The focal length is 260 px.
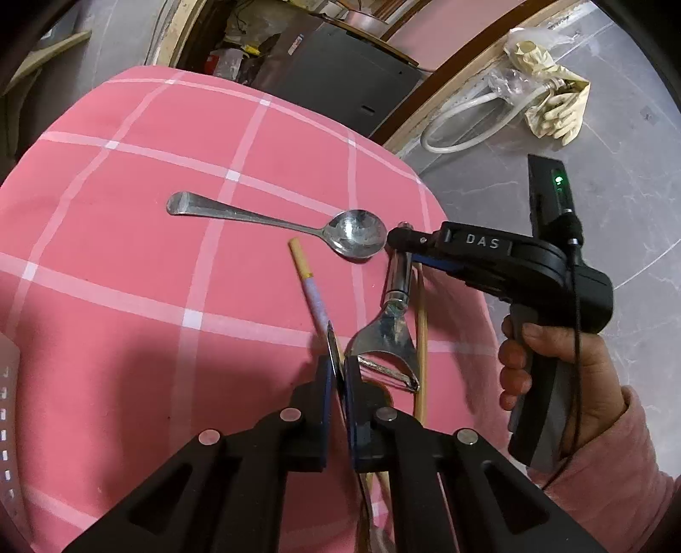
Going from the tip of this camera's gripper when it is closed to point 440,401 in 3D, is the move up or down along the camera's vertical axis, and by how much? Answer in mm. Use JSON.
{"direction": "down", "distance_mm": 40}

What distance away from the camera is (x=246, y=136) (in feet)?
0.57

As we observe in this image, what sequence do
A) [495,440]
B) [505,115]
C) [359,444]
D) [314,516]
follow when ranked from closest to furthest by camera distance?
1. [359,444]
2. [314,516]
3. [495,440]
4. [505,115]

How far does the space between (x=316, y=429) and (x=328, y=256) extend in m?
0.12

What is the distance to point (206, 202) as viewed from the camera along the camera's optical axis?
0.14 metres

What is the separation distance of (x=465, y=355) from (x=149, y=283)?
9.14 inches

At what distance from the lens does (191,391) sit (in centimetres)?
9.6

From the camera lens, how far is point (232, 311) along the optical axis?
0.12m

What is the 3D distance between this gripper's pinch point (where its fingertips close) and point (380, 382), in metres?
0.04

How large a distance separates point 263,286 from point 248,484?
106mm

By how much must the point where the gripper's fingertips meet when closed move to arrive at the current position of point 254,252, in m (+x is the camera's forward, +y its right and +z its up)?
(0.016, -0.047, 0.060)

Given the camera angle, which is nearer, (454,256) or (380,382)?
(454,256)

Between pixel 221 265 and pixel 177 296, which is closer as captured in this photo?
pixel 177 296

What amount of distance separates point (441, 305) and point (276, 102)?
25.1 centimetres

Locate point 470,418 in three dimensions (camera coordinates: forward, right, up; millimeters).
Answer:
(175, 108, -99)

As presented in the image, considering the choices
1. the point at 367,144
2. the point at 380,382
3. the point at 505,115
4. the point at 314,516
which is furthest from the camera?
the point at 505,115

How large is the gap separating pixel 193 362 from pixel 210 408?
0.86 inches

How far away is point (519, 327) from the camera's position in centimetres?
13.3

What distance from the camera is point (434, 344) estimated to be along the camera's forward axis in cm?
18.7

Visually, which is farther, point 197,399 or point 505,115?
point 505,115

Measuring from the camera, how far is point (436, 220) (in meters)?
0.29

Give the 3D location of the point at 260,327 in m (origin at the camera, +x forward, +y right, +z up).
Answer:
(0.129, -0.038, -0.016)

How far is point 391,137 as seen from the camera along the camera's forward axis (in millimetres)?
709

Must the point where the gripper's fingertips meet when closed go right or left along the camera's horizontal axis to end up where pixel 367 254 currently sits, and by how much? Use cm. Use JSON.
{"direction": "right", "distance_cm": 2.3}

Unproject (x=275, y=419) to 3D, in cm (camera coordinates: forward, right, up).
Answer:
(7.7, -2.0, -4.0)

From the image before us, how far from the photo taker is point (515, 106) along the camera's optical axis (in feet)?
1.32

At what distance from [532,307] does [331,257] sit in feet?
0.45
